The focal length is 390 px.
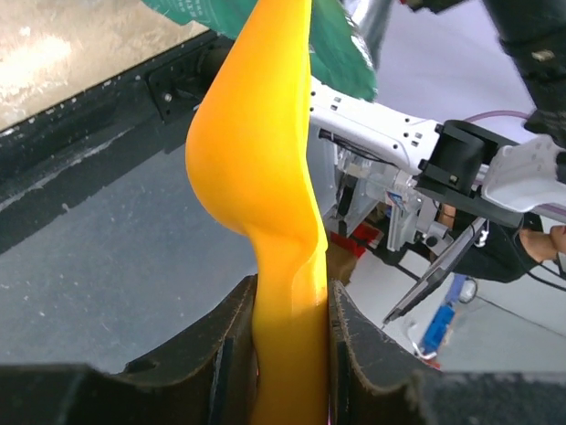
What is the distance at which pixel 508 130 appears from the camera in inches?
24.12

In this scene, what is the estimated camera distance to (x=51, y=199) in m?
0.468

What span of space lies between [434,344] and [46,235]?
2.727 m

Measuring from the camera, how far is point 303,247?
118 mm

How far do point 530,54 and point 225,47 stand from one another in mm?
470

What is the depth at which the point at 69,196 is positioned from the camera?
482 millimetres

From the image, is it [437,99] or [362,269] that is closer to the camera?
[437,99]

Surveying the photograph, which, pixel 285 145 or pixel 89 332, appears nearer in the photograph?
pixel 285 145

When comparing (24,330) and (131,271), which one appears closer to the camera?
(24,330)

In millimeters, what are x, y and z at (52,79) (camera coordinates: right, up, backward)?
(-239, 139, -428)

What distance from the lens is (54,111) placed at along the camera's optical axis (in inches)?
17.31

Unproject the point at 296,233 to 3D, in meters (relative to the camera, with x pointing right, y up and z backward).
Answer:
(0.004, -0.006, -0.118)

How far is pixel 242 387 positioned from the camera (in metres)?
0.097

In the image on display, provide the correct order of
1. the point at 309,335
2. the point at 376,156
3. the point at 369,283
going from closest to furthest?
the point at 309,335, the point at 376,156, the point at 369,283

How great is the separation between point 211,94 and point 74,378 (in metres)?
0.102

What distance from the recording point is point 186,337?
8.9 cm

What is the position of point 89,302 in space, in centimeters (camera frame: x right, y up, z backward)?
(-26.7, -12.6, -56.3)

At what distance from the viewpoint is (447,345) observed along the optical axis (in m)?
2.835

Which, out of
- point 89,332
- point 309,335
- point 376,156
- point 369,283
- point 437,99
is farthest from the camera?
point 369,283

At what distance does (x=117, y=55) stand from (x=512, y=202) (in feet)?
1.559

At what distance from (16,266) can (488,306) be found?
3298 millimetres

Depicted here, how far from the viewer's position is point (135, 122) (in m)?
0.514

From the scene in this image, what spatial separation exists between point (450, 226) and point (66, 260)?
0.729 metres
